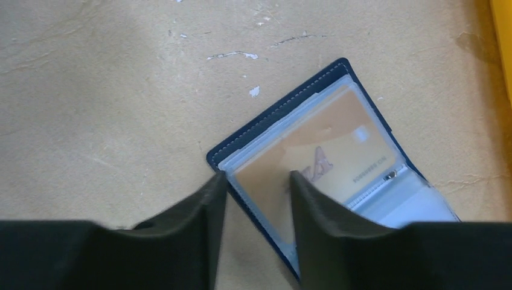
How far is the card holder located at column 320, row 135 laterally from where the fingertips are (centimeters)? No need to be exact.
4 centimeters right, more or less.
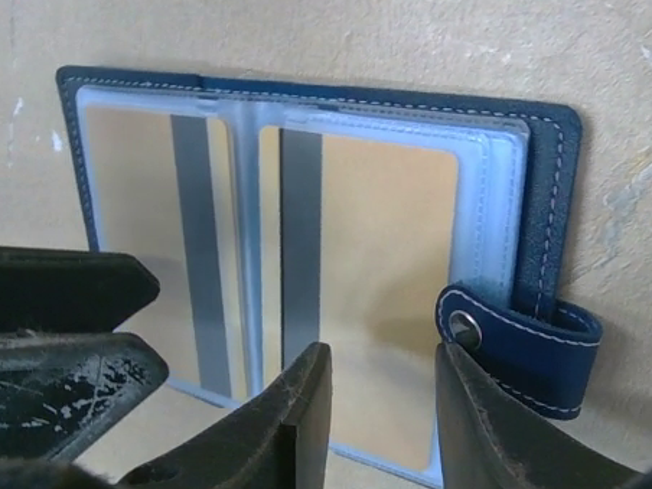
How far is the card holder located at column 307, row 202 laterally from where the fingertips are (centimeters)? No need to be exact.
2 centimeters left, more or less.
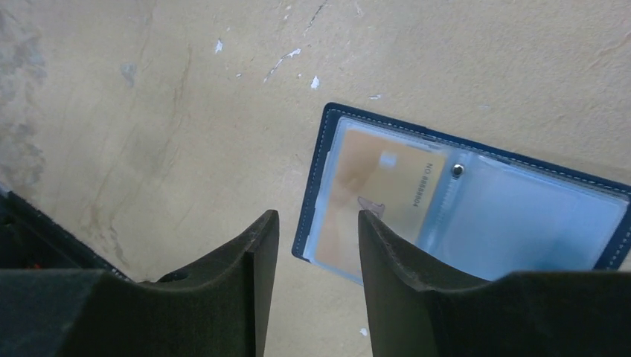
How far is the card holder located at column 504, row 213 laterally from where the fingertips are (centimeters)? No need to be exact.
9 centimeters right, more or less.
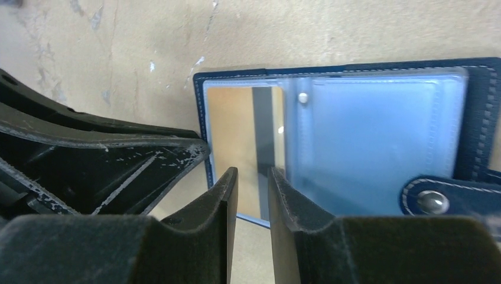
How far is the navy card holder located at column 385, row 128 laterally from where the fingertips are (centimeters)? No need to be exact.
6 centimeters right, more or less.
